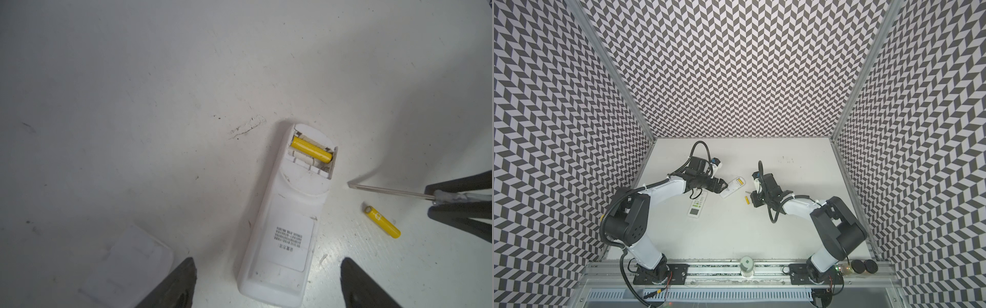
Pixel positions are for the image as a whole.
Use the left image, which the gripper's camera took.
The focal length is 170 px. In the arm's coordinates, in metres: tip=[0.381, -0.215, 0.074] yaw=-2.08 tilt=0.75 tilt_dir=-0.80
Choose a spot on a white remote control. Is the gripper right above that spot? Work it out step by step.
White remote control: at (287, 227)
Spot straight below the gripper: (249, 252)
Gap right in the picture ≈ 0.032 m
Gap up in the picture ≈ 0.018 m
Picture right, in the arm's axes = (cos(yaw), sin(yaw)) = (cos(-2.08), sin(-2.08)) = (-0.487, -0.873)
Picture up, in the arm's axes = (-sin(yaw), cos(yaw)) = (0.873, -0.487)
Move = gap right × picture right + gap up × picture up = 0.032 × (-0.487, -0.873) + 0.018 × (0.873, -0.487) = (0.000, -0.037) m
Target = tip + move = (0.381, -0.215) + (0.000, -0.037) = (0.381, -0.252) m
Length of the move = √(0.000² + (-0.037)²) = 0.037 m
Lined up (within 0.02 m)? 0.037 ≥ 0.02, so no
